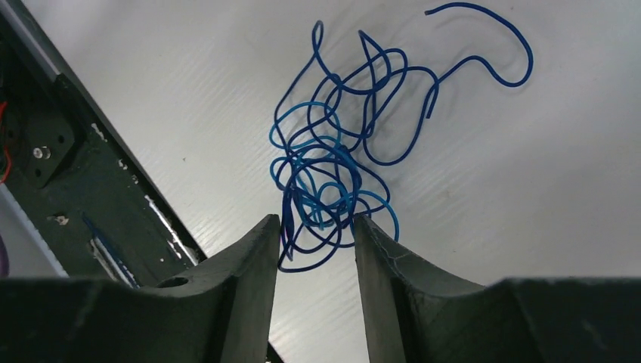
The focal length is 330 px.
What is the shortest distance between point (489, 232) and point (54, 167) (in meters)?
0.302

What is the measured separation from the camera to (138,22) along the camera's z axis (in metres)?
0.215

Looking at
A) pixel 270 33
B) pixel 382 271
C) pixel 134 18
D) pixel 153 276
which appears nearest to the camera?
pixel 382 271

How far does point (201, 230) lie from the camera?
0.735 feet

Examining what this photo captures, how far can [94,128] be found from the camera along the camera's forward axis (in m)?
0.239

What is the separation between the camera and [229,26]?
7.67 inches

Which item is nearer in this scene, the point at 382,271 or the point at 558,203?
the point at 382,271

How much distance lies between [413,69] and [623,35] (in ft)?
0.281

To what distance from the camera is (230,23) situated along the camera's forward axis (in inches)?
7.65

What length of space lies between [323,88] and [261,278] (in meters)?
0.119

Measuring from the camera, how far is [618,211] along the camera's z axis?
147 millimetres

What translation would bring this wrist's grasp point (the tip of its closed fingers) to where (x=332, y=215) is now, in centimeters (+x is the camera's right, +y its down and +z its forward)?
(0.9, 0.3, 4.0)

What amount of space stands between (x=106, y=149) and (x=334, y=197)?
0.176 meters

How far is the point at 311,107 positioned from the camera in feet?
0.611

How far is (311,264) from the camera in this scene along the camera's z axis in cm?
20.1

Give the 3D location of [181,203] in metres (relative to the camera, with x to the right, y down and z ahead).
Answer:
(-0.095, 0.014, 0.226)

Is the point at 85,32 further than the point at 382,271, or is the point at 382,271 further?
the point at 85,32

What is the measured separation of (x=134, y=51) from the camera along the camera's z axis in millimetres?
220

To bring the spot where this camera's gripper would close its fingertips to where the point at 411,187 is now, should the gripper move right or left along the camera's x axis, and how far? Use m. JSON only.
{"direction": "right", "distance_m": 0.051}

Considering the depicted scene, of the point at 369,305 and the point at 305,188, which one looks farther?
the point at 305,188

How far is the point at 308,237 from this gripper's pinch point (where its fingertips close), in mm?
53

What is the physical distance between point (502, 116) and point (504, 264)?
0.074 metres

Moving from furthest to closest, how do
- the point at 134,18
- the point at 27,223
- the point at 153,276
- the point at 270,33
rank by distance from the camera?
the point at 27,223 → the point at 153,276 → the point at 134,18 → the point at 270,33

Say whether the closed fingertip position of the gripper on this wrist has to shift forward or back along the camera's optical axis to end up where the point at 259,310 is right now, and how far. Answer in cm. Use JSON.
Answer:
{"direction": "back", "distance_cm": 5.6}

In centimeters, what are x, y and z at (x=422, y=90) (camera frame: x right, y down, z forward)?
(5.3, -4.7, 16.6)

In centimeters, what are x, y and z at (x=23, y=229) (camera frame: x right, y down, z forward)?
(-25.8, 4.1, 28.2)

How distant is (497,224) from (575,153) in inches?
1.85
